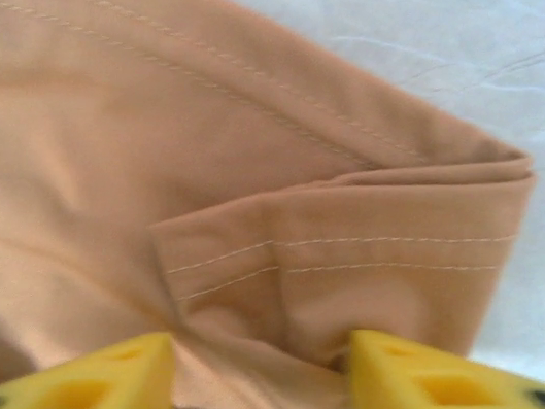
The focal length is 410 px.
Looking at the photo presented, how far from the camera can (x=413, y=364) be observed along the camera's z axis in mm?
74

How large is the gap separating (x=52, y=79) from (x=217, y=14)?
4.0 cm

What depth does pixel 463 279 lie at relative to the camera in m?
0.090

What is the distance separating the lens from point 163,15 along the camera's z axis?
8.5 centimetres

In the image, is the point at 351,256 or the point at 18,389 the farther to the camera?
the point at 351,256

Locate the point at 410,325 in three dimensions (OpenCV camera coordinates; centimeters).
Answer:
(3.1, 2.7, 9.3)

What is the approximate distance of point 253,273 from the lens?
9.2cm

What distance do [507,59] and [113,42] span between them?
8.4 cm

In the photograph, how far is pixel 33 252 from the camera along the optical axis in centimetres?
9.7

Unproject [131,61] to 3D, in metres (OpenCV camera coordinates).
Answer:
(-0.031, -0.031, 0.086)

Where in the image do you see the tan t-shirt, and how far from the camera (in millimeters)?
(238, 157), 89 millimeters

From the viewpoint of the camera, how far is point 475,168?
0.088m

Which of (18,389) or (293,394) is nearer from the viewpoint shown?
(18,389)

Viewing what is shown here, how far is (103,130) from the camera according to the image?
9.0 centimetres

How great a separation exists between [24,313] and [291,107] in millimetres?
83

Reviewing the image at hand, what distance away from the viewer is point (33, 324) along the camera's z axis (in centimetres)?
9.9

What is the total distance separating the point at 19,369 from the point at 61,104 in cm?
6.8
